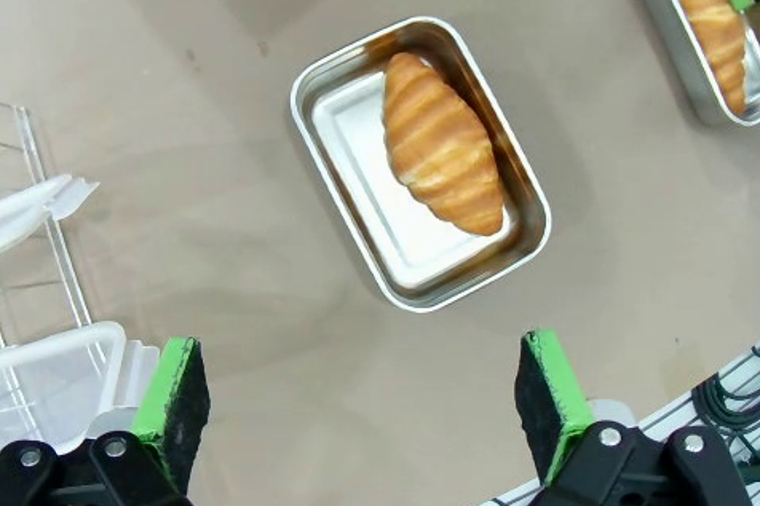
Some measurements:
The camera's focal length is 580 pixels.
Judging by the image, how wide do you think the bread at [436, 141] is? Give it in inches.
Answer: My estimate is 2.7 inches.
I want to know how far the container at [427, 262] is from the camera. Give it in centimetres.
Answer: I'd say 42.7 centimetres.
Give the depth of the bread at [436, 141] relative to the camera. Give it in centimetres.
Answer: I'd say 38.9 centimetres.
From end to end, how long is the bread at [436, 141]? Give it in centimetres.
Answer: Probably 12.1 centimetres.
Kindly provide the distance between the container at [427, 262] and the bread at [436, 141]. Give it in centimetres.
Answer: About 9.5 centimetres apart.
